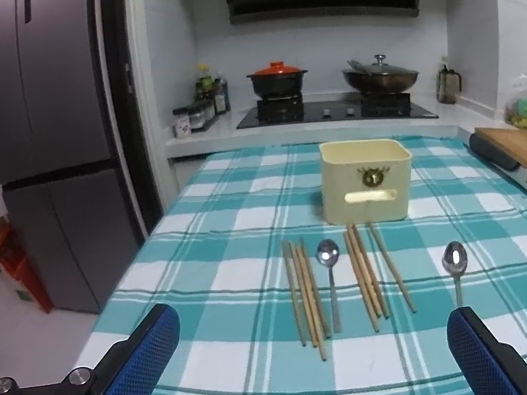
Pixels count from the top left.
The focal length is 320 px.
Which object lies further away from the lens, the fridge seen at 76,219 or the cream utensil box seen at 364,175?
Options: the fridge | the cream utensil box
the fridge
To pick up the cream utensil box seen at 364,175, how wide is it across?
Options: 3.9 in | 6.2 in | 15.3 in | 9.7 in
6.2 in
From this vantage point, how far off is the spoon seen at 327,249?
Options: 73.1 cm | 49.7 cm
49.7 cm
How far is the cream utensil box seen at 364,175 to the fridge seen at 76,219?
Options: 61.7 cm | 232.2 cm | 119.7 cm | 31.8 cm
119.7 cm
